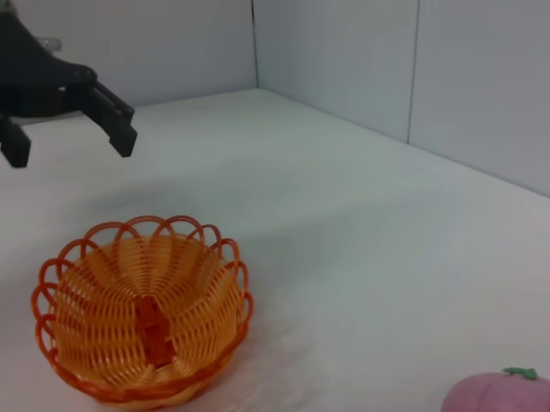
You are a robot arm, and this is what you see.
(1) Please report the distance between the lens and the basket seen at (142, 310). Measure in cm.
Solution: Around 34.2 cm.
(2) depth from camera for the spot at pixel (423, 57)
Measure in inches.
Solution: Looks like 22.5 in.
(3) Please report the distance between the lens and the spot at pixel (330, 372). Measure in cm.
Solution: I'd estimate 29.3 cm.
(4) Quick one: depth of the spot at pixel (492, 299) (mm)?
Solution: Estimated at 347 mm.
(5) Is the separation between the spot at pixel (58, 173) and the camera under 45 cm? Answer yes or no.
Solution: No.
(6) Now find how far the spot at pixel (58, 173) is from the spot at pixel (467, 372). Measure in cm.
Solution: About 48.6 cm.
